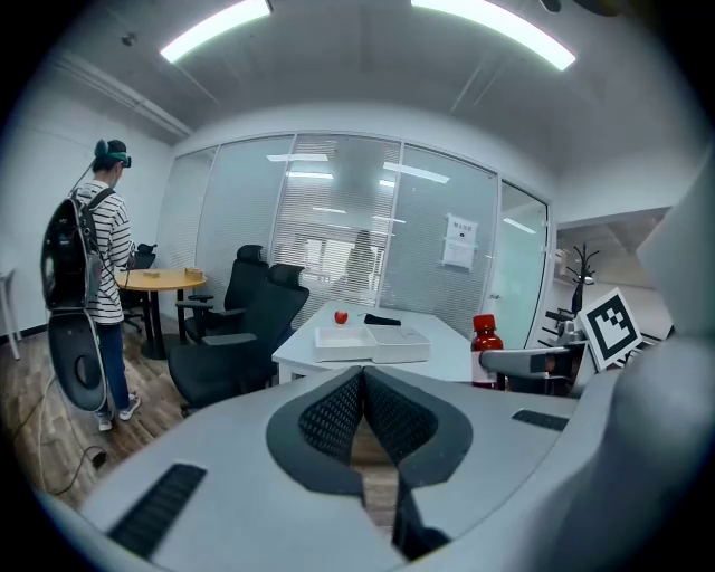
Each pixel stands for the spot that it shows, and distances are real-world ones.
Prompt: How far would I have to move to get from pixel (321, 202) to pixel (239, 316) in a straight line?
Response: It comes to 3.8ft.

Prompt: the depth at pixel (365, 199)?
Response: Maybe 4.6ft.

Prompt: What's the distance from my viewpoint to pixel (321, 202)?
Response: About 4.6ft from the camera.

Prompt: What's the z-distance of pixel (296, 137) from the camera?
Response: It's roughly 4.3ft from the lens.

Prompt: Tell me the distance from the viewpoint to pixel (205, 272).
Response: It's 4.8ft away.

Prompt: What's the depth to pixel (389, 321)?
Response: Around 3.6ft.

Prompt: How far into the scene is pixel (382, 284), counting from the camera?
Response: Depth: 4.9ft.

Prompt: Can you tell how far pixel (239, 316) is from the camera?
Response: That's 3.5ft.

